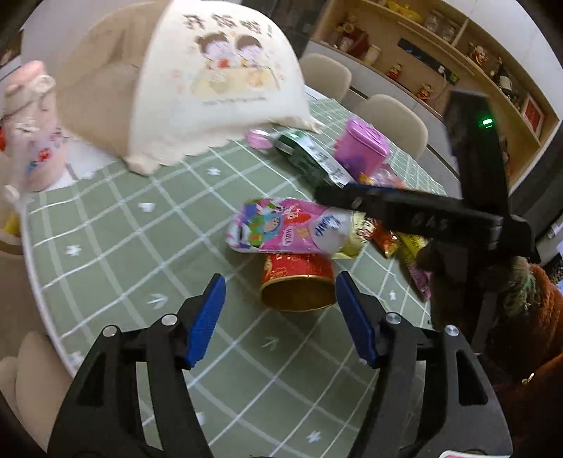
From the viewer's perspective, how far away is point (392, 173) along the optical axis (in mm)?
384

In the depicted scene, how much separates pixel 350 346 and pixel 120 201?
296 millimetres

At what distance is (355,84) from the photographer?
1117 millimetres

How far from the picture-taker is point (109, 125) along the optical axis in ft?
0.731

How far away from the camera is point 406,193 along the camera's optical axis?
11.3 centimetres

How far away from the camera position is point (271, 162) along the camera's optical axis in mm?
320

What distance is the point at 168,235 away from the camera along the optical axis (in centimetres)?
19.7

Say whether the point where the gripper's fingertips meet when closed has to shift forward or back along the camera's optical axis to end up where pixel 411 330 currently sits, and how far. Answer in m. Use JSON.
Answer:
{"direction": "back", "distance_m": 0.066}

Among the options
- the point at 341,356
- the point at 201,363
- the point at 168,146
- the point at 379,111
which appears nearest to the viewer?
the point at 201,363

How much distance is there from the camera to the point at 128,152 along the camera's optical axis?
0.726ft

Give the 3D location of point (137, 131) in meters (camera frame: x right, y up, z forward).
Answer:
(-0.184, 0.120, 0.217)

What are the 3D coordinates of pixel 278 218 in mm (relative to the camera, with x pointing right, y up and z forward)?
(-1, 5, 192)

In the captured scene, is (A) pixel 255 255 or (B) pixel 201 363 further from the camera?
(A) pixel 255 255

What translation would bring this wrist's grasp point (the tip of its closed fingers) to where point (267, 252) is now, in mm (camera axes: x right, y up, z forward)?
(-10, 12, 48)

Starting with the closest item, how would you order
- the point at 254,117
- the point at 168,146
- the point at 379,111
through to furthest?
the point at 168,146
the point at 254,117
the point at 379,111

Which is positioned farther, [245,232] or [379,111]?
[379,111]

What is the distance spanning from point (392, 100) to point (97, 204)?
3.943ft

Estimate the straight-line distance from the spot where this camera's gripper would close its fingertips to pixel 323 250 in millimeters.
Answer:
56

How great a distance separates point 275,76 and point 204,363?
427mm

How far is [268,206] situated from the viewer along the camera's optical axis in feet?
0.668

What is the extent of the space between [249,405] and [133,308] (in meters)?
0.127

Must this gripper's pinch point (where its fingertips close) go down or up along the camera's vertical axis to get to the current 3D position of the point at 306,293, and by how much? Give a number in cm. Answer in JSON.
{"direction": "down", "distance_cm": 2.8}

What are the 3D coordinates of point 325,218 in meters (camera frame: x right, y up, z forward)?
(0.037, 0.005, 0.176)

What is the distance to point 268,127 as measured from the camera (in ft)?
1.249

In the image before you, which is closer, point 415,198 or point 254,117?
point 415,198

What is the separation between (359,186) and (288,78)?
32.9cm

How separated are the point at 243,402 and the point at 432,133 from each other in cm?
145.5
